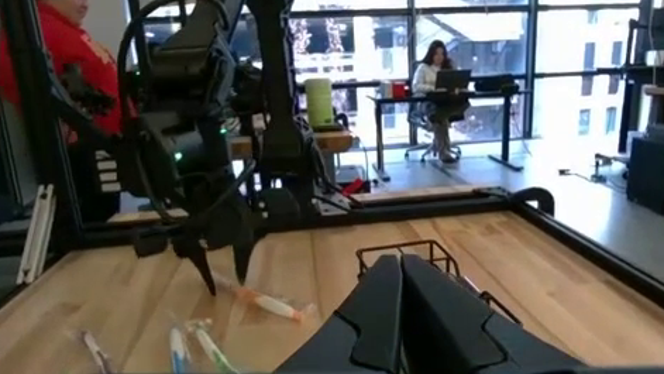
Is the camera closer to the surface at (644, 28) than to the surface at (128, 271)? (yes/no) no
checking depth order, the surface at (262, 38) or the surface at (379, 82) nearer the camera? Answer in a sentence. The surface at (262, 38) sits closer.
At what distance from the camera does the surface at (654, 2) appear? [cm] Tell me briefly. Depth: 422cm.
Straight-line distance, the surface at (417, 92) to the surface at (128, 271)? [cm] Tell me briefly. About 377cm.
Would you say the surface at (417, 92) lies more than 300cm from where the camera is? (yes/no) yes
